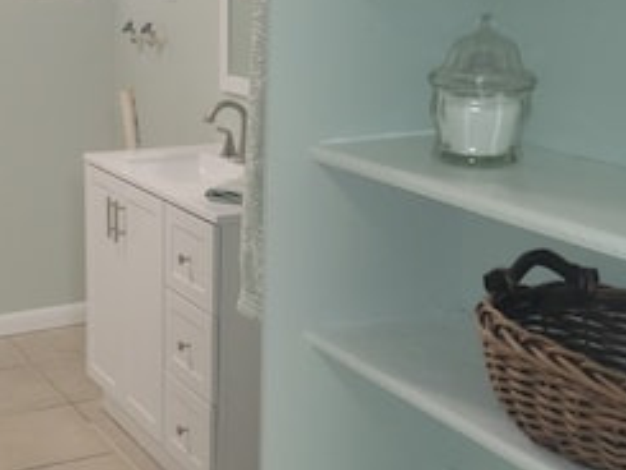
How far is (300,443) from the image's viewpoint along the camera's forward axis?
1.90 m

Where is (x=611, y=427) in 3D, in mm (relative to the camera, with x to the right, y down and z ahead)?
(342, 222, 1351)

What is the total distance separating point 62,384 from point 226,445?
114 centimetres

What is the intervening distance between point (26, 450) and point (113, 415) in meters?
0.31

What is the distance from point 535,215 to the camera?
1385 mm

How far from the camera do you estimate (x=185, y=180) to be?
309cm

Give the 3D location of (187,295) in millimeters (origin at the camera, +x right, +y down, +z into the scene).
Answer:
(-314, 151, 2773)

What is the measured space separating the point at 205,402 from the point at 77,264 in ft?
5.47

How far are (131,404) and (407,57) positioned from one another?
172cm

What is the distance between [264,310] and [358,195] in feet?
0.79

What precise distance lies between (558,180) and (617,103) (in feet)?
0.59

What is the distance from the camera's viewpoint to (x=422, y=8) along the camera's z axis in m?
1.80

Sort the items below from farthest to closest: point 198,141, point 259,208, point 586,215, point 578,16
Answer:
point 198,141 → point 259,208 → point 578,16 → point 586,215

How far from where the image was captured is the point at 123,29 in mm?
3998

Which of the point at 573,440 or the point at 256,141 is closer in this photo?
the point at 573,440

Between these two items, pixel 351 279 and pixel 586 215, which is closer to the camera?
pixel 586 215

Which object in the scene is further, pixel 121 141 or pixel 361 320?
pixel 121 141

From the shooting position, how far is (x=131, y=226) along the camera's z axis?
3022 mm

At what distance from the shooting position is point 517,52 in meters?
1.80

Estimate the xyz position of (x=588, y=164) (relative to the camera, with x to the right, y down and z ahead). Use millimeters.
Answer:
(407, -106, 1717)

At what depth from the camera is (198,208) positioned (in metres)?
2.69

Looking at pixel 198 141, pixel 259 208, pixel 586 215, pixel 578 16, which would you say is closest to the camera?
pixel 586 215

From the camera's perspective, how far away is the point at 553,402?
4.66ft
